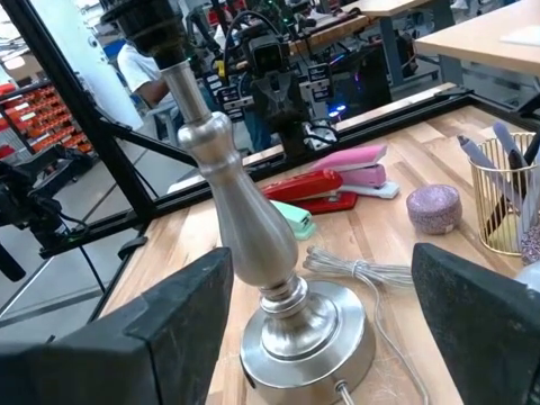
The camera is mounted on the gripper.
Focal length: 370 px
**Question:** Move the jaws to point at the stand at 270,280: how far each way? Measure in centimetres.
**Answer:** Left by 2.8 centimetres, then down by 10.6 centimetres

**Question:** What forward distance along the gripper's pointing direction separates the fingertips from the stand at 270,280? Measure in centimetres.
**Answer:** 15.1 centimetres

